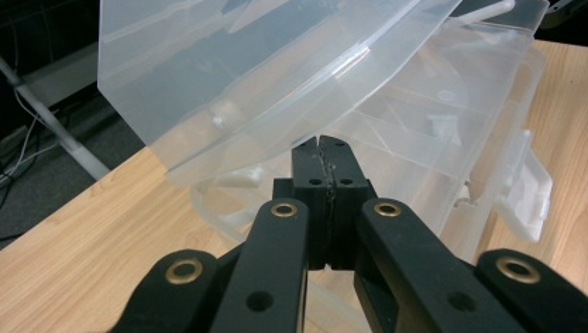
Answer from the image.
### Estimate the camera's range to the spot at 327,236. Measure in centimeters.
~9.1 cm

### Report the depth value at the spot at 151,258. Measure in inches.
~12.0 in

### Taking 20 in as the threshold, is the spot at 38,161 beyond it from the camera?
Yes

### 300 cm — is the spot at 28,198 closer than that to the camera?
Yes

